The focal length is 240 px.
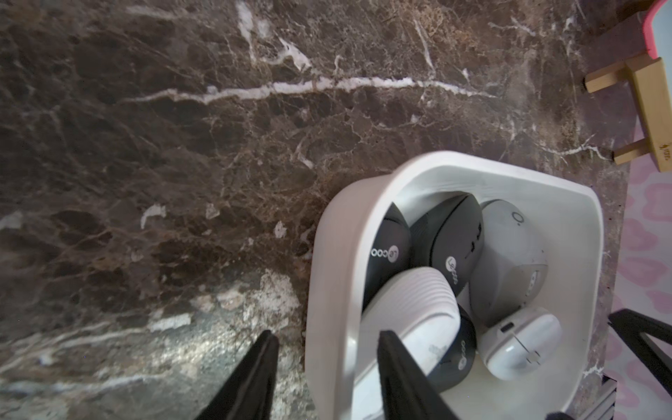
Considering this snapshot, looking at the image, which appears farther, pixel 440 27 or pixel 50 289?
pixel 440 27

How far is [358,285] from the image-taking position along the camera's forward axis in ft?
0.278

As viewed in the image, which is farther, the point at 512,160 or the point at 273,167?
the point at 512,160

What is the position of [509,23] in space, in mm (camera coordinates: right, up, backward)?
(168, 161, -218)

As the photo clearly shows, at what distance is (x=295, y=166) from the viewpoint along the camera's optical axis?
5.43 inches

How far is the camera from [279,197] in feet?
0.442

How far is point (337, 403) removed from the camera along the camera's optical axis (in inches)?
3.41

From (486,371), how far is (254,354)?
8.06 inches

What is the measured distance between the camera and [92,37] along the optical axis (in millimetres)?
95

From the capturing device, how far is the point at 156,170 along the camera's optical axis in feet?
0.356

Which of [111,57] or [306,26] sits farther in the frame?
[306,26]

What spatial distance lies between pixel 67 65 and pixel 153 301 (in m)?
0.098

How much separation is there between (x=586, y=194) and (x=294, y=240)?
19.7 cm

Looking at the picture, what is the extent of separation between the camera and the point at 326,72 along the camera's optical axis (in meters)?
0.142

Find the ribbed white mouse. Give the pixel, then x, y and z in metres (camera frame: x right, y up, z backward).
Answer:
(410,312), at (0.040, -0.047, -0.114)

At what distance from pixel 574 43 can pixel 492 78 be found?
0.557 feet

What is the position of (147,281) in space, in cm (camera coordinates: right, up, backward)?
(-8.4, -3.2, -11.0)

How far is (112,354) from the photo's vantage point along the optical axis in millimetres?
106
